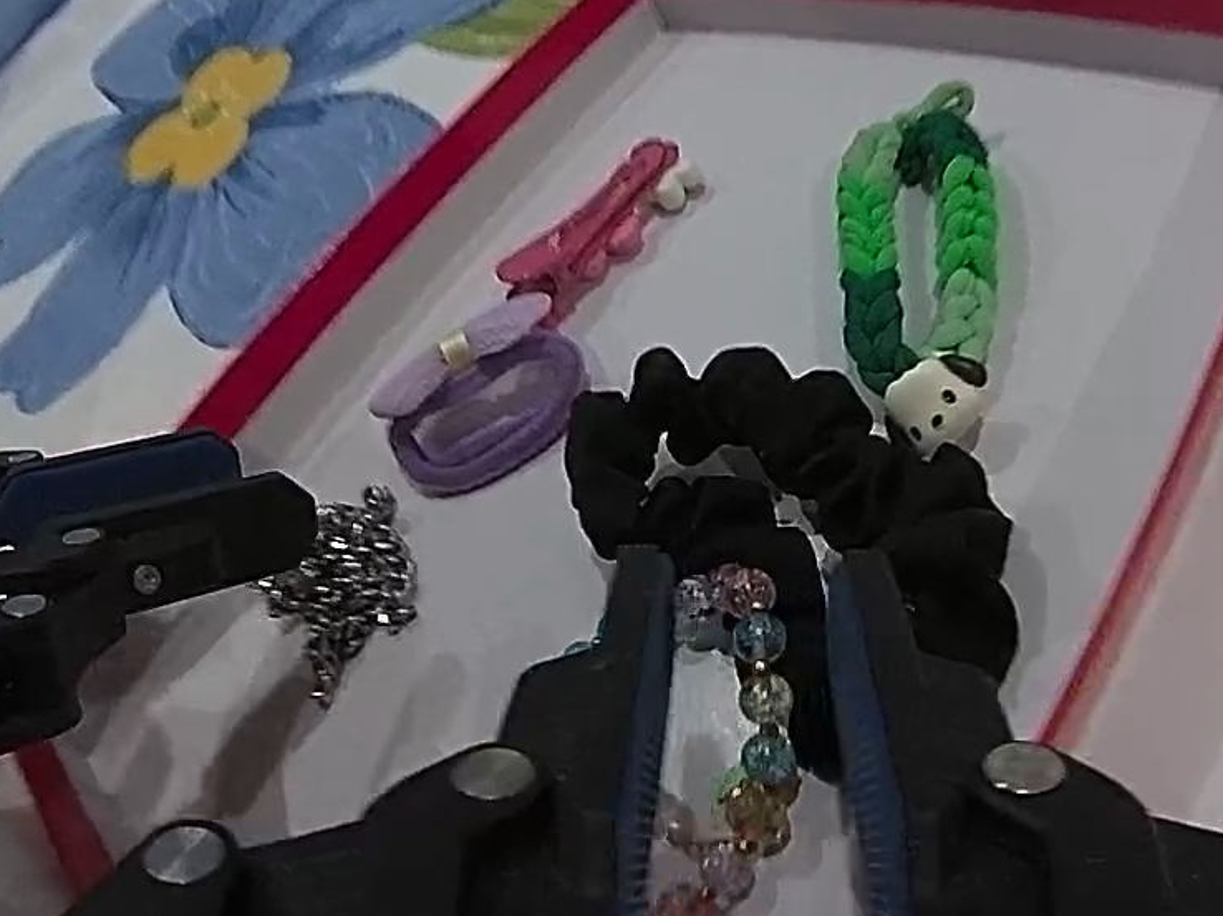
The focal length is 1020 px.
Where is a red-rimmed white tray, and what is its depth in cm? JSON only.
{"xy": [1137, 106], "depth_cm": 22.1}
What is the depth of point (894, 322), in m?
0.194
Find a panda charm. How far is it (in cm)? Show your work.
Position in the image: (935, 406)
Edge pixels: (901, 437), (981, 362)
Size in pixels = √((981 - 901)² + (437 - 362)²) = 110 px
Actual size ≈ 2.0 cm
Distance = focal length · actual size / size in pixels = 1020 · 2.0 / 110 = 18.5 cm
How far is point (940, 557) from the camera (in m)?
0.150
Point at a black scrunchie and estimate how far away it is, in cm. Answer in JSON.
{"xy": [925, 511], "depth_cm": 15.6}
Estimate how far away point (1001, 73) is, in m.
0.244
